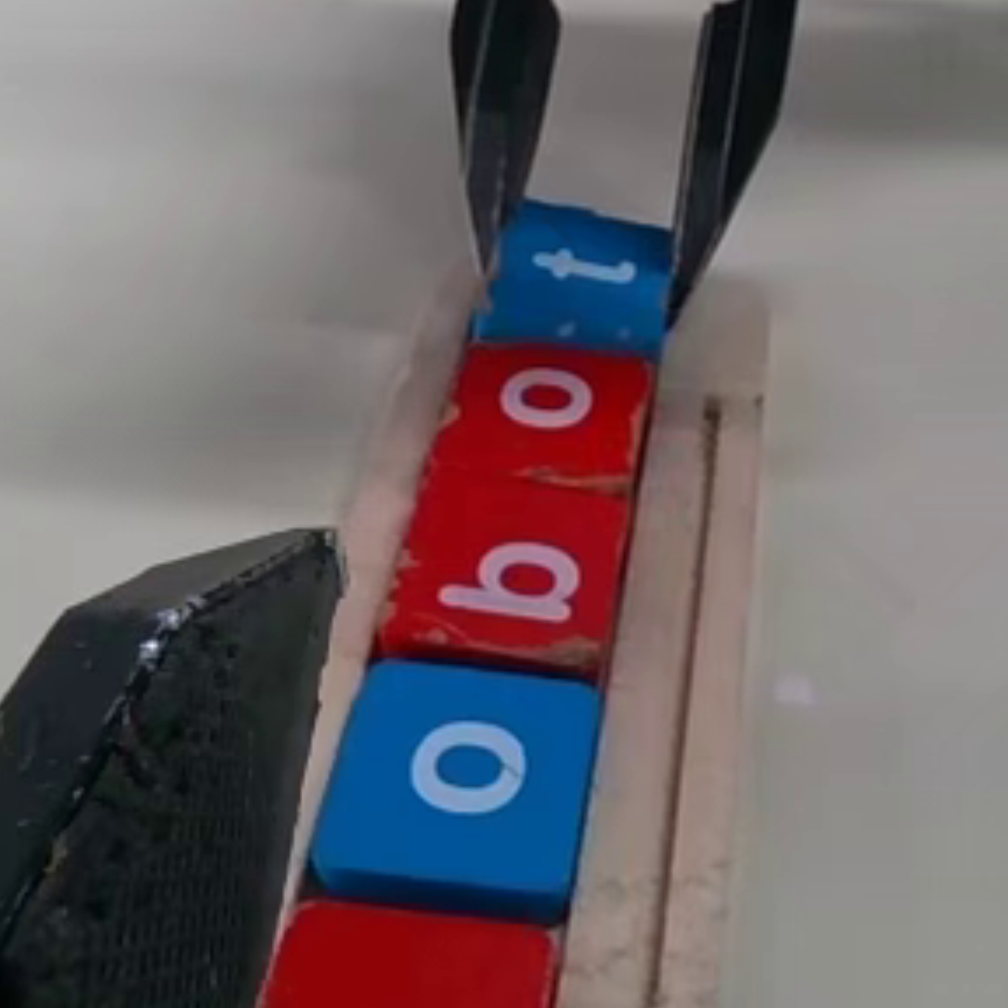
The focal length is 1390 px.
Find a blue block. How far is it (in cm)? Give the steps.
Location: (453, 810)
Edges: (333, 773), (586, 807)
Size in the image = √((586 − 333)² + (807 − 773)²) = 255 px
Actual size ≈ 3.2 cm
Depth = focal length × actual size / size in the image = 1390 × 3.2 / 255 = 17.4 cm
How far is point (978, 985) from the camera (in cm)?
17.0
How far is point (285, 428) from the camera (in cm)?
22.9
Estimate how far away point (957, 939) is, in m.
0.174
